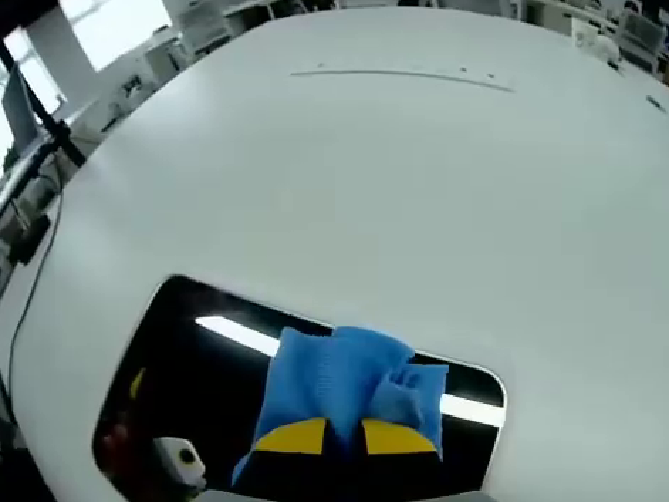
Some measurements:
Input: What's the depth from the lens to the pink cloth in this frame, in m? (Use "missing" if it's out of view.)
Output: missing
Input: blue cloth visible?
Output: Yes.
